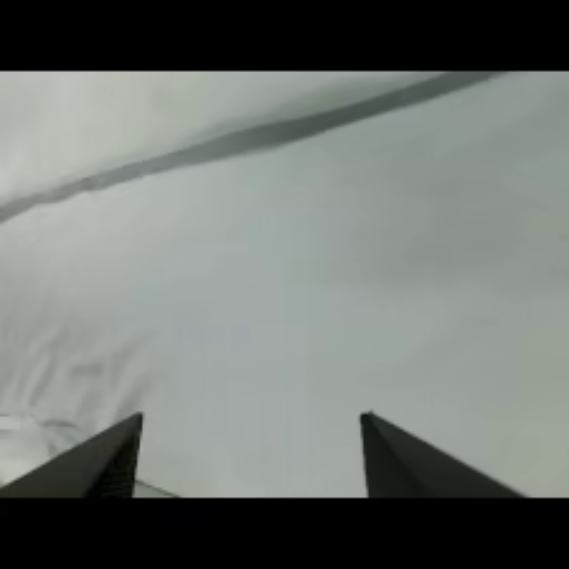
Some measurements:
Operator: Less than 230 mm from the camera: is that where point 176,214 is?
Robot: no
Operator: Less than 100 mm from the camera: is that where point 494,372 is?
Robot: no
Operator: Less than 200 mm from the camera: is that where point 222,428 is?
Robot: no
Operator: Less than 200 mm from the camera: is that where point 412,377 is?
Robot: no
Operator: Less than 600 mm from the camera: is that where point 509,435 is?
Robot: yes
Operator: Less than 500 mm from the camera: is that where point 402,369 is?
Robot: yes
